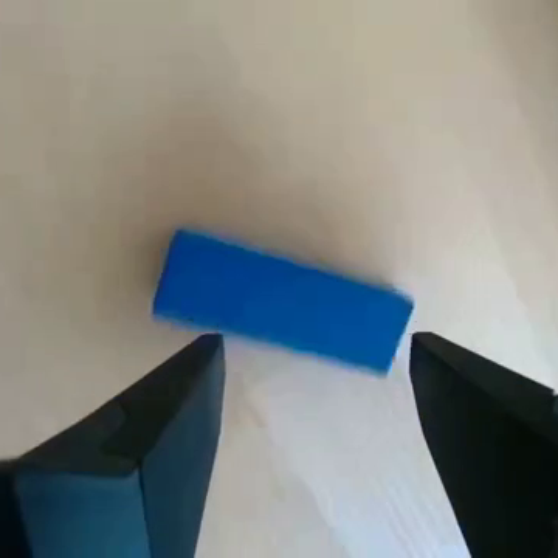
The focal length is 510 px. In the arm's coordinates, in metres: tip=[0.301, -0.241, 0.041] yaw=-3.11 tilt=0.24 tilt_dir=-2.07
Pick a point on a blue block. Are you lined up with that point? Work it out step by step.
Blue block: pixel (284, 303)
Where the gripper would land: (293, 330)
Error right in the image ≈ -0.003 m
Error up in the image ≈ 0.008 m
Image right, in the arm's axes = (cos(yaw), sin(yaw)) = (cos(-3.11), sin(-3.11)) = (-1.000, -0.032)
Image up, in the arm's axes = (-sin(yaw), cos(yaw)) = (0.032, -1.000)
Move = error right × image right + error up × image up = -0.003 × (-1.000, -0.032) + 0.008 × (0.032, -1.000) = (0.003, -0.008) m
Goal = tip + move = (0.301, -0.241) + (0.003, -0.008) = (0.304, -0.249) m
Distance to move = √(0.003² + (-0.008)²) = 0.009 m
Lined up (within 0.02 m)? 0.009 < 0.02, so yes
